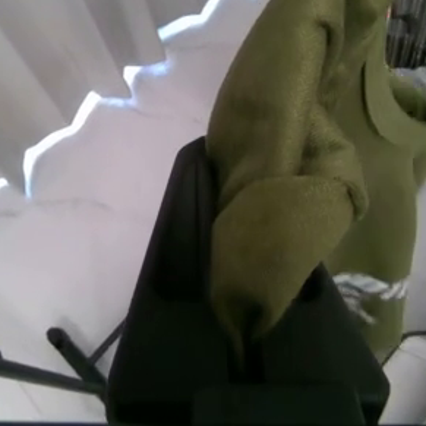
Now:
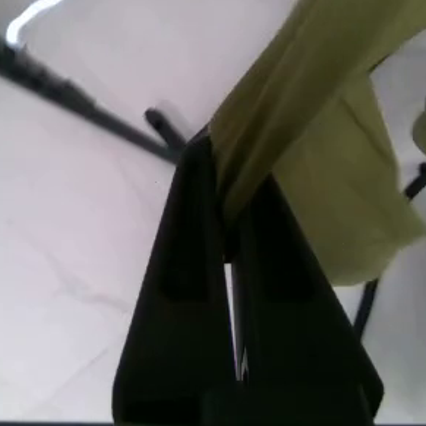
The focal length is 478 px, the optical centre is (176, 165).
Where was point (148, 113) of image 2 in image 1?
[50, 332]
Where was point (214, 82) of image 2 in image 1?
[111, 299]
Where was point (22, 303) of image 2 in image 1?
out of view
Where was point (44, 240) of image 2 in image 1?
out of view
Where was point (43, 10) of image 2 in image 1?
out of view
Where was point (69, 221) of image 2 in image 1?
out of view
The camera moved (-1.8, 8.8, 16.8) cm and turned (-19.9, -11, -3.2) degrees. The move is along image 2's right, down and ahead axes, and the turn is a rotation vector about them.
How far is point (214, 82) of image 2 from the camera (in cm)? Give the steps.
Match in image 1: (111, 299)
Lens distortion: small
With the camera's turn undone = (111, 299) rotated by (19.9, 11, 3.2) degrees = (202, 128)
Parallax in y = 128 - 82 = 46 px
Pixels from centre = 128 - 165 = -37 px
Depth = (focal length * move down - pixels from centre * move ahead) / parallax = (478 * 8.8 - (-37) * 16.8) / 46 = (4206.4 - (-621.6)) / 46 = 4828 / 46 = 105.0 cm
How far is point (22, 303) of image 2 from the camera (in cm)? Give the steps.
Match in image 1: out of view, so can't triangulate
Estimated depth ~ 112.2 cm
